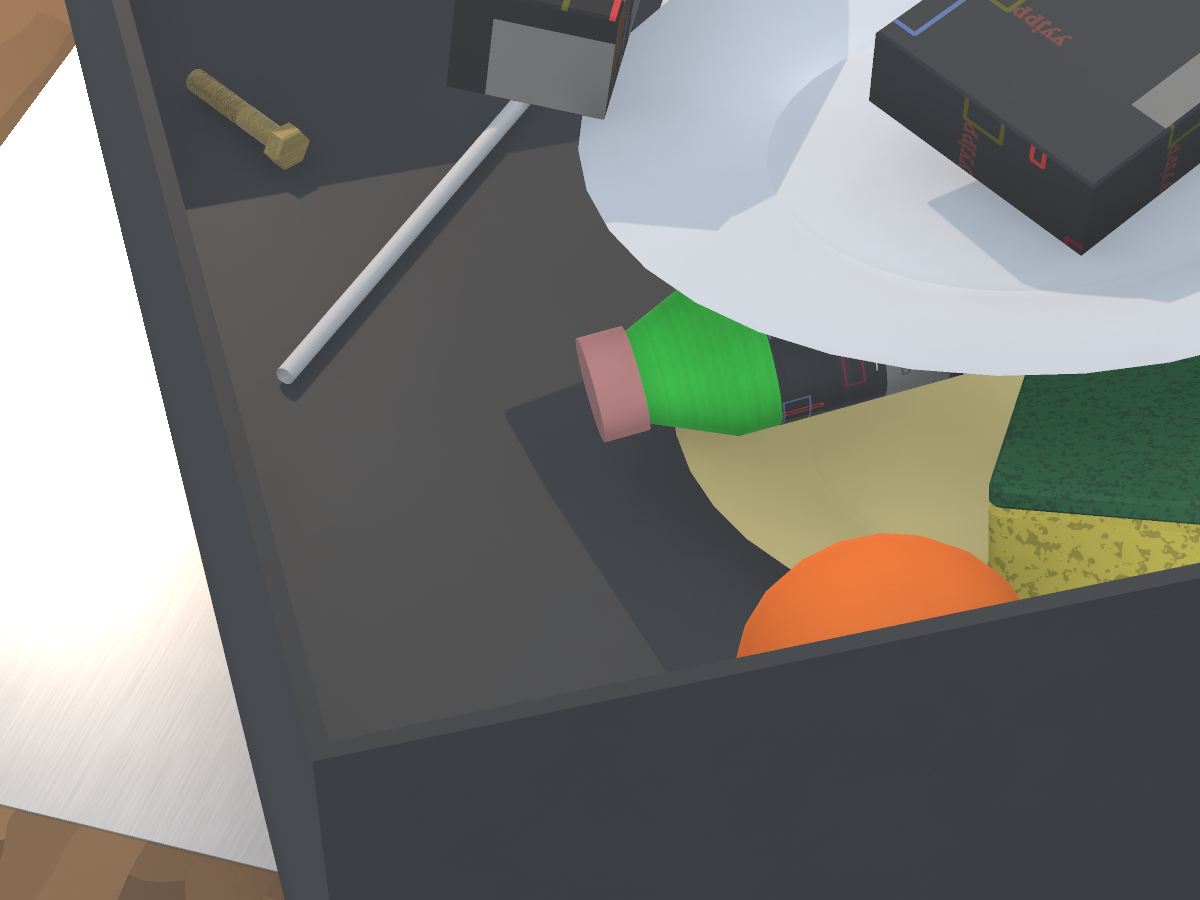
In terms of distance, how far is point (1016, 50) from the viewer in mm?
886

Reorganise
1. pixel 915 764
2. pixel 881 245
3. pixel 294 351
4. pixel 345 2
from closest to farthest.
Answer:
pixel 915 764 → pixel 881 245 → pixel 294 351 → pixel 345 2

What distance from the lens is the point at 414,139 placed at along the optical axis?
1.05 m

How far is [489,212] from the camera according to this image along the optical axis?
1.02m

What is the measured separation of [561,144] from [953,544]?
218 mm

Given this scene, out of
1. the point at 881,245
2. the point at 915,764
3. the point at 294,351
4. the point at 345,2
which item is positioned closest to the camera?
the point at 915,764

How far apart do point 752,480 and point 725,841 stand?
0.24 m

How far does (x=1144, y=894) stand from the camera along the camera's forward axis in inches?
28.79

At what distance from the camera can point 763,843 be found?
68.5cm

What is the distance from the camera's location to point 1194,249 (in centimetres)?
87.7

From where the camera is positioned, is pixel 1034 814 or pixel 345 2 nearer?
pixel 1034 814

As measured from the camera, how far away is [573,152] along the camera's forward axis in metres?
1.04

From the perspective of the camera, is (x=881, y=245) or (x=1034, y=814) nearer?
(x=1034, y=814)

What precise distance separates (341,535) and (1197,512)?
246 mm

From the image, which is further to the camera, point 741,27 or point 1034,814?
point 741,27

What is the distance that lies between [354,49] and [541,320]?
0.503ft

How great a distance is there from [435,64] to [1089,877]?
451mm

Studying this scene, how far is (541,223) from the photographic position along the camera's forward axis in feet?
3.34

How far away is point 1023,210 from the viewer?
2.906ft

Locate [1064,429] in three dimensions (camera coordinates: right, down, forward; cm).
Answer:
(11.9, -0.5, 84.3)

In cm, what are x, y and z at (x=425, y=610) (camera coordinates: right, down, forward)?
(-4.8, 4.4, 89.6)

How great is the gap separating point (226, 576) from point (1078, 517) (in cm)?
21.2

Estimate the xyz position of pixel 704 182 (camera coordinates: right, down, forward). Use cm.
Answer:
(2.9, -7.4, 91.0)
